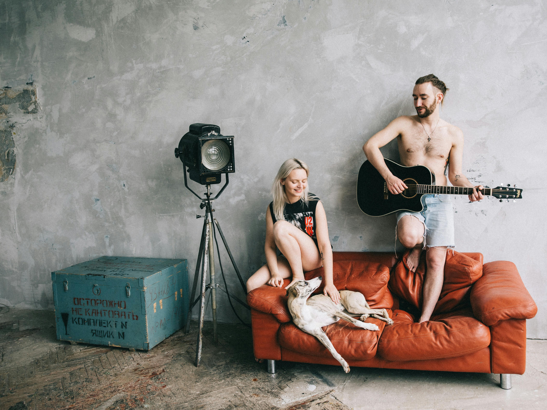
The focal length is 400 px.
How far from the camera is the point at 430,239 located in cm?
266

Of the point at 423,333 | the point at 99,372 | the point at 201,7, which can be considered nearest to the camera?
the point at 423,333

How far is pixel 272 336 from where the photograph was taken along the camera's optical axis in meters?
2.47

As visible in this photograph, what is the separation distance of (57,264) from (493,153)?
3.90 meters

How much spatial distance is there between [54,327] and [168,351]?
4.11 ft

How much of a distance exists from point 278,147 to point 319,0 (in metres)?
1.13

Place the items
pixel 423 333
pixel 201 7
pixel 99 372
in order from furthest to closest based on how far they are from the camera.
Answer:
pixel 201 7, pixel 99 372, pixel 423 333

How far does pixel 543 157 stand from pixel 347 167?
135 cm

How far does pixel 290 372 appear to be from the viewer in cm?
255

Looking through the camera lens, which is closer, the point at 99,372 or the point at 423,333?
the point at 423,333

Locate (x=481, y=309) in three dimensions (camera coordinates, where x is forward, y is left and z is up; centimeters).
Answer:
(215, -113, -57)

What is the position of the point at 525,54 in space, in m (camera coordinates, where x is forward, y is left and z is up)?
(2.67, -1.71, 1.02)

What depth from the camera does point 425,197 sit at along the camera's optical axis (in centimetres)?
274

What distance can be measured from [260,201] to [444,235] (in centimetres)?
143

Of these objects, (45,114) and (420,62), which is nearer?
(420,62)

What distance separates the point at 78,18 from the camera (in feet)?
11.6

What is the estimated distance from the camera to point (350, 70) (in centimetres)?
297

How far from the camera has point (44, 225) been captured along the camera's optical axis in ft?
12.7

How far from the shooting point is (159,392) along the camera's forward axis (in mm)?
2413

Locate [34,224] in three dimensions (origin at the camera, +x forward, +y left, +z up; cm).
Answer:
(389, 230, -19)

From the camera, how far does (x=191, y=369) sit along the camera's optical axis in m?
2.67

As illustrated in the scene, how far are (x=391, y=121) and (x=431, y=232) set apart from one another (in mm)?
874

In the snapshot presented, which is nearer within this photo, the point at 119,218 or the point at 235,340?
the point at 235,340
